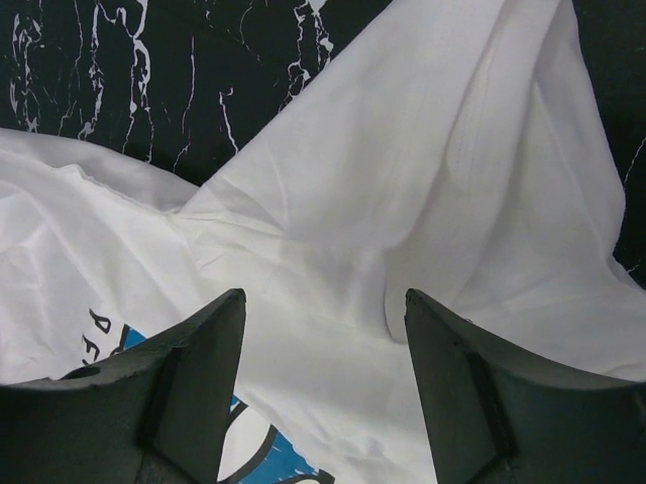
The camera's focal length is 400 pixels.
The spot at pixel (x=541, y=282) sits 0.14m from the camera.
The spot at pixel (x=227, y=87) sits 0.21m from the camera.
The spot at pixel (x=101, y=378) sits 0.07m from the camera.
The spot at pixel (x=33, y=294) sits 0.36m from the camera.
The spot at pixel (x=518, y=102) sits 0.13m from the camera.
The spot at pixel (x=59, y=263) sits 0.33m from the camera.
